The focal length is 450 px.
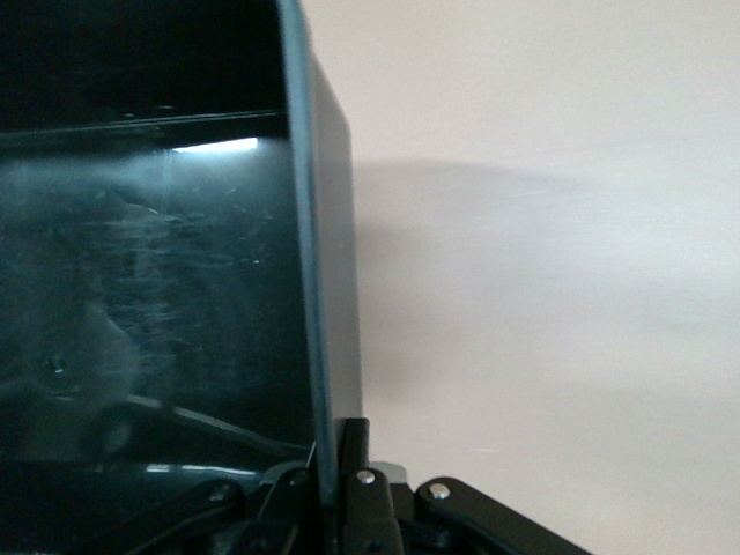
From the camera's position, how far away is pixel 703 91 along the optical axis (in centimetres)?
24.4

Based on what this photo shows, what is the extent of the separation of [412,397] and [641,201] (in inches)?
6.87

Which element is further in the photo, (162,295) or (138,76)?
(162,295)

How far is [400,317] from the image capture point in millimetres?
270

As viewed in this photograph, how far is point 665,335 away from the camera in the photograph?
10.16 inches

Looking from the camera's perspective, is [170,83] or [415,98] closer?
[170,83]

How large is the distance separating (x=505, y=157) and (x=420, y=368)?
0.438 ft

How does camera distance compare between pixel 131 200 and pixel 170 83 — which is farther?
pixel 131 200

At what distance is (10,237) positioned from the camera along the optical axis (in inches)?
8.66

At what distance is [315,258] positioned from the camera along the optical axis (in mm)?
98

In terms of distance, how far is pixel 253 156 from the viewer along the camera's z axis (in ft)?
0.652

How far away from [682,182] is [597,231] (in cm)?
5.3

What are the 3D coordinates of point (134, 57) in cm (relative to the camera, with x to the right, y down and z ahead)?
(-7.6, -7.1, 14.1)

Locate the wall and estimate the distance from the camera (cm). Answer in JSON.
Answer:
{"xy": [312, 290], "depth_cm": 10.1}

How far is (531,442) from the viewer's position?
27.1 cm

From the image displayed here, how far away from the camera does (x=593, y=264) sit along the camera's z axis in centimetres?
25.8

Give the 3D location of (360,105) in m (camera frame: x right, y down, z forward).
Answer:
(-0.007, -0.101, 0.260)

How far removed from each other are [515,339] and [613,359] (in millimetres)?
58
